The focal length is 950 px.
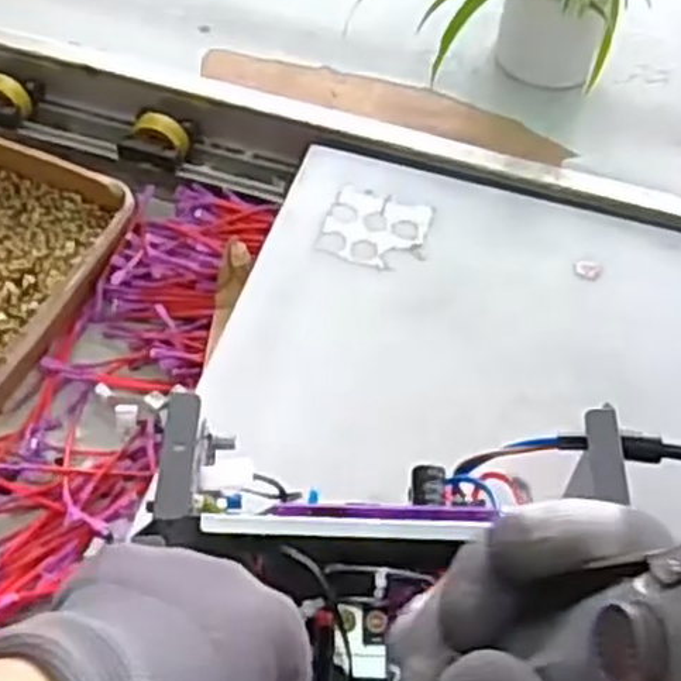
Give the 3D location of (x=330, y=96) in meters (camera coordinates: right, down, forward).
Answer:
(-0.008, -0.208, 0.789)

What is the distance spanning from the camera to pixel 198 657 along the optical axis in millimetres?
296

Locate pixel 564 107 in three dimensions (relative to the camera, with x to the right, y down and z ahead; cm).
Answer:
(19.5, -20.2, 79.9)

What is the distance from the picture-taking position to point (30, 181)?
0.783 metres

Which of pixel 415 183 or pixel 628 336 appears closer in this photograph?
pixel 628 336

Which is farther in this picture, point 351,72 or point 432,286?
point 351,72

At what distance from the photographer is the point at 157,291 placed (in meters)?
0.730

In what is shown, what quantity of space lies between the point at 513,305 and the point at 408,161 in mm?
165

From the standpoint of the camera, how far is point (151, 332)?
28.37 inches

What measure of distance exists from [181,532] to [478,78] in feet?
1.809

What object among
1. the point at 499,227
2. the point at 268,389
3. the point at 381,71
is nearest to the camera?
the point at 268,389

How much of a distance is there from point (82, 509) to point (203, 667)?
1.173ft

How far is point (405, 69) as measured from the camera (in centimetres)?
78.6

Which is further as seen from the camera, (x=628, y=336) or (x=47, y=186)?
(x=47, y=186)

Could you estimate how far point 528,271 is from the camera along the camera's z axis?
68.5 cm

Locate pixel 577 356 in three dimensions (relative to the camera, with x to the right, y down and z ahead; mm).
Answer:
(161, 10, 639)

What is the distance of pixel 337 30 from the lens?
819mm

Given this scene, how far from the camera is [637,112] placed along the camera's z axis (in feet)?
2.598

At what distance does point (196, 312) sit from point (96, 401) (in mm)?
97

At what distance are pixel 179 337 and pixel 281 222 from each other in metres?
0.114

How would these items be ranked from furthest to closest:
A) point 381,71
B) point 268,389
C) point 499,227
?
1. point 381,71
2. point 499,227
3. point 268,389

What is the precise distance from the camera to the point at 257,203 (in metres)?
0.768

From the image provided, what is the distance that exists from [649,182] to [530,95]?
0.140 m
